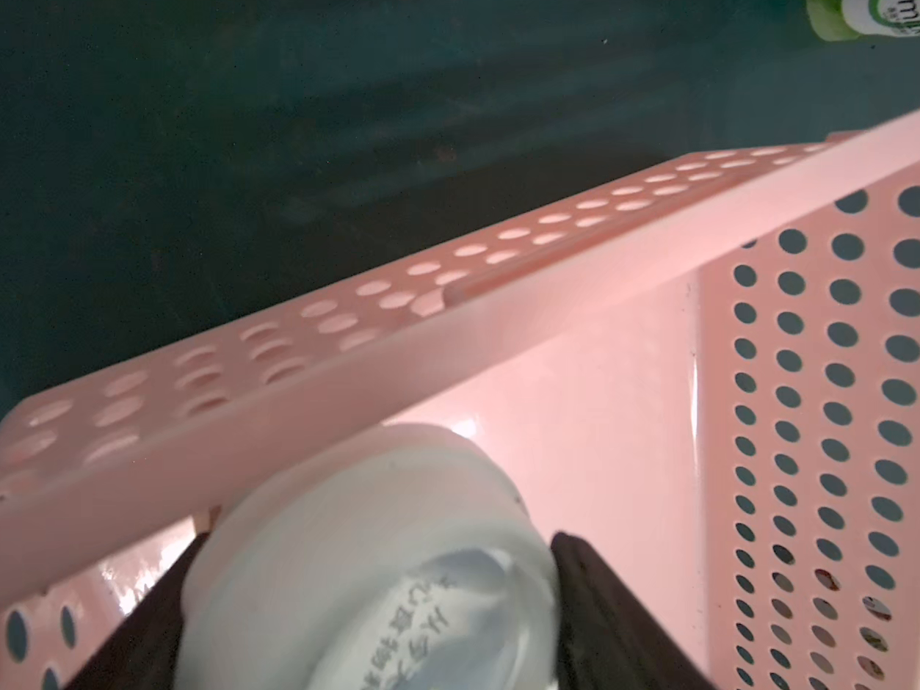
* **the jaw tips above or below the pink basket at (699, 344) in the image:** below
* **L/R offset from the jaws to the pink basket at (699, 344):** right 13cm
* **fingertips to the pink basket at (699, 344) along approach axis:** 11cm
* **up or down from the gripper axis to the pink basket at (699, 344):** down
